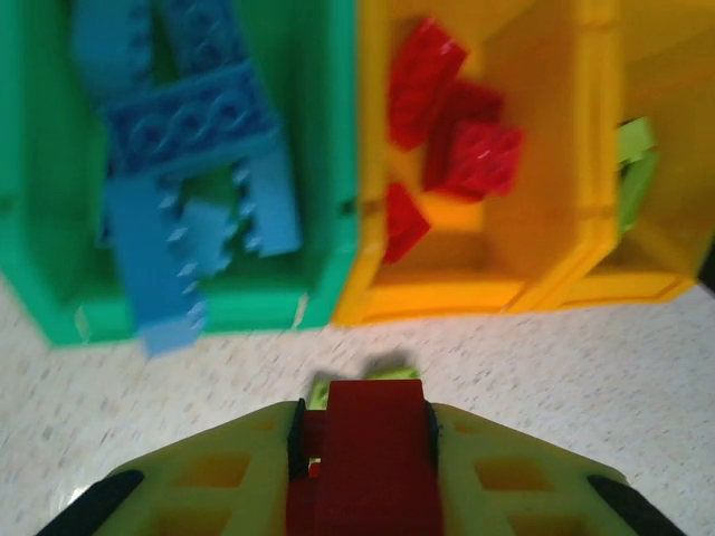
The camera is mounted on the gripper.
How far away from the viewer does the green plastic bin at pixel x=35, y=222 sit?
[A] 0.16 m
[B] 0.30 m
[A] 0.16 m
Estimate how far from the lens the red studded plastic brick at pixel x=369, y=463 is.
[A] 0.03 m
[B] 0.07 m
[B] 0.07 m
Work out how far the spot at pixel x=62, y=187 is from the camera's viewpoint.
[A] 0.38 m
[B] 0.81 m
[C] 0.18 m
[C] 0.18 m
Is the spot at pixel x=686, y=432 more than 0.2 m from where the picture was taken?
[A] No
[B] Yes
[B] Yes
